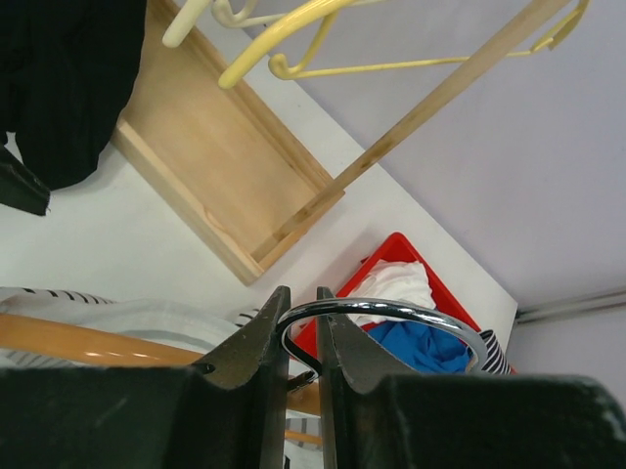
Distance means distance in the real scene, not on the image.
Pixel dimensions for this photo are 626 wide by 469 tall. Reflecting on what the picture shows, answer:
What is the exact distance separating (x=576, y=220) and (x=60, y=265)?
0.83 metres

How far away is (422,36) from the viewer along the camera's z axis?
0.62 meters

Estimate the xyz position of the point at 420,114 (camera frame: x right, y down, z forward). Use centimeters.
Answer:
(9.9, -11.3, 35.2)

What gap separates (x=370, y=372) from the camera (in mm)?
70

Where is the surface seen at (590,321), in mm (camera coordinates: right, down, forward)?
(556, 169, 759)

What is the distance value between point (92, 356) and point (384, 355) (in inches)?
3.96

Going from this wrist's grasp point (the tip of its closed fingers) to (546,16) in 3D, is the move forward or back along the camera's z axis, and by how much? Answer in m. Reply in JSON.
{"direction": "forward", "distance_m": 0.112}

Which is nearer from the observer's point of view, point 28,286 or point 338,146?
point 28,286

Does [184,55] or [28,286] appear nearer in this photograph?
[28,286]

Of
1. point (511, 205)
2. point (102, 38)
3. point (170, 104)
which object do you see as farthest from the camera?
point (511, 205)

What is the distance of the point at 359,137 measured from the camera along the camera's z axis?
2.674 feet

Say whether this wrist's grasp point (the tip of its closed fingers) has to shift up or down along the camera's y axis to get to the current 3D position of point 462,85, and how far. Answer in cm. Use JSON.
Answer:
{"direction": "up", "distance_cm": 14.6}

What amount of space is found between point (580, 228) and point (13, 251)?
0.89 meters

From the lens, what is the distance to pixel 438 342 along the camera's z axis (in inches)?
26.59

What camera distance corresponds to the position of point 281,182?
67.8 centimetres

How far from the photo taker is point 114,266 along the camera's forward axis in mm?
508

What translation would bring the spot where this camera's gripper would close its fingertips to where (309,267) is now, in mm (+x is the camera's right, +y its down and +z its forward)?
(-2, 30, 503)

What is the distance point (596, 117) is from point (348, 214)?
1.369 ft

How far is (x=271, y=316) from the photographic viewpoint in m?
0.11

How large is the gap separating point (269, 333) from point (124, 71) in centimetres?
58.4

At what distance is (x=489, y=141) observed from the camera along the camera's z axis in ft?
2.23

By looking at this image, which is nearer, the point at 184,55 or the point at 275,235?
the point at 275,235

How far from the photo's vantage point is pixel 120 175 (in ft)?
1.82

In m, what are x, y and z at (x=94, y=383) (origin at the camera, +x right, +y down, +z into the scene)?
(-0.019, 0.013, 0.033)

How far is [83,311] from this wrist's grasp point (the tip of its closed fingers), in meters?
0.09

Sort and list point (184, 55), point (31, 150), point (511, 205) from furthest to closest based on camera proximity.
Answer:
point (511, 205) → point (184, 55) → point (31, 150)

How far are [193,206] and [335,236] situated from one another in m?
0.27
